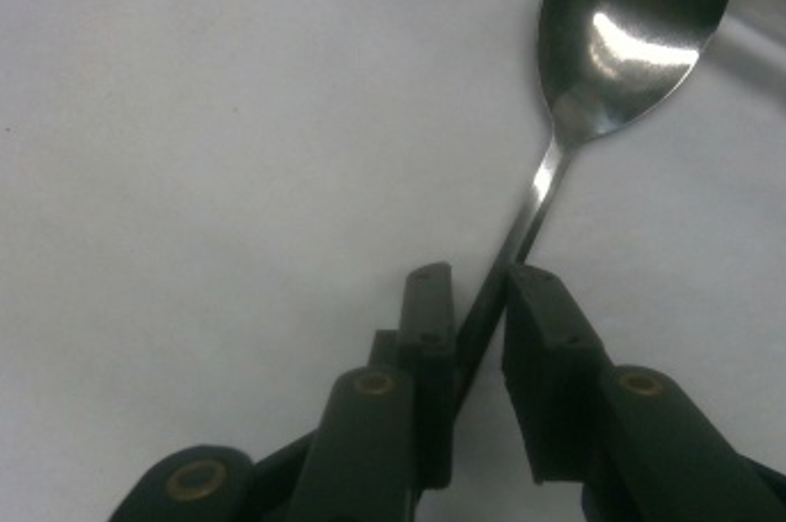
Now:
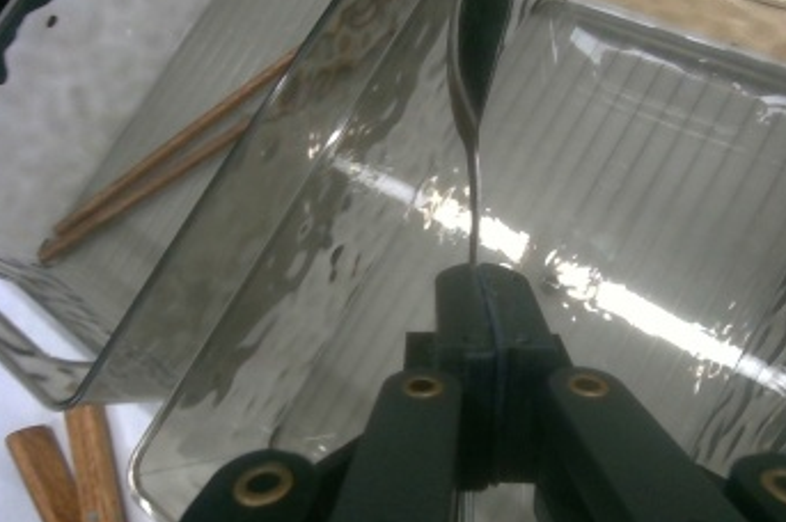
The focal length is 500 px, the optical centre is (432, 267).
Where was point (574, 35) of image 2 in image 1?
out of view
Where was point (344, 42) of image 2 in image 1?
out of view
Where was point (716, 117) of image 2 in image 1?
out of view
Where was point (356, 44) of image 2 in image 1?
out of view
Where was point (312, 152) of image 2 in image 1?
out of view
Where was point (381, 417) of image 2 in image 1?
on the gripper
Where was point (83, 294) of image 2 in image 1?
out of view
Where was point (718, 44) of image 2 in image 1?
out of view
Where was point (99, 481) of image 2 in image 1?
out of view
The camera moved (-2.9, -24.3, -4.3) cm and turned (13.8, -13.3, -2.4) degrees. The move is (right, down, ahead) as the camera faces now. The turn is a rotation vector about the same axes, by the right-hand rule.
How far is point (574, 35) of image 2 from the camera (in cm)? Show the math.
Same point in image 1: out of view, so can't triangulate
Depth by eye ≈ 23.7 cm
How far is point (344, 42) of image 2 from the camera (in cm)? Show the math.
Same point in image 1: out of view, so can't triangulate
Depth by eye ≈ 17.7 cm
